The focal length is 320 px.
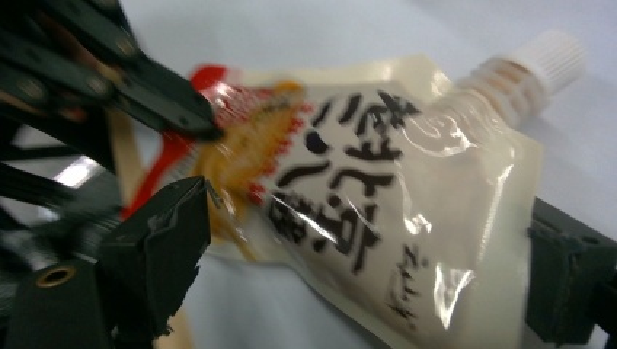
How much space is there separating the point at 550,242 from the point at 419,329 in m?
0.040

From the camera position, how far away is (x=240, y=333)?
120mm

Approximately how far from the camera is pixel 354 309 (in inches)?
3.93

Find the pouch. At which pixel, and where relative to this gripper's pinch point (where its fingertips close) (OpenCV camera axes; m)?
[379, 181], offset (0.013, -0.004, -0.016)

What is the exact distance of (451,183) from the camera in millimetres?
92

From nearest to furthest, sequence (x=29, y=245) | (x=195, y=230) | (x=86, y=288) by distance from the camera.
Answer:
(x=86, y=288) < (x=195, y=230) < (x=29, y=245)

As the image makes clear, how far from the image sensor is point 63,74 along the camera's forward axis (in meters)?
0.126

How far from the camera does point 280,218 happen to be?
4.09 inches

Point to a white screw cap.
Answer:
(553, 54)

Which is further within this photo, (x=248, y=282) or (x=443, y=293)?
(x=248, y=282)

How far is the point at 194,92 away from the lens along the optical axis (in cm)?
14.4

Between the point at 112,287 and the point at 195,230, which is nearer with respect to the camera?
the point at 112,287

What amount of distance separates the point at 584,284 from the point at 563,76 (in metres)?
0.079

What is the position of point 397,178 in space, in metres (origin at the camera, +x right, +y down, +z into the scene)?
(0.027, 0.001, 0.095)

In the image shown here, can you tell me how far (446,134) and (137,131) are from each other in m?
0.166

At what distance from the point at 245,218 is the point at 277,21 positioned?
0.124 meters

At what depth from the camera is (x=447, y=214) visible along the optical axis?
89mm

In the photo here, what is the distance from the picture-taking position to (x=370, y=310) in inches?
3.72

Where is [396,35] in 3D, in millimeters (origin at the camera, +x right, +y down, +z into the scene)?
(40, -63, 143)
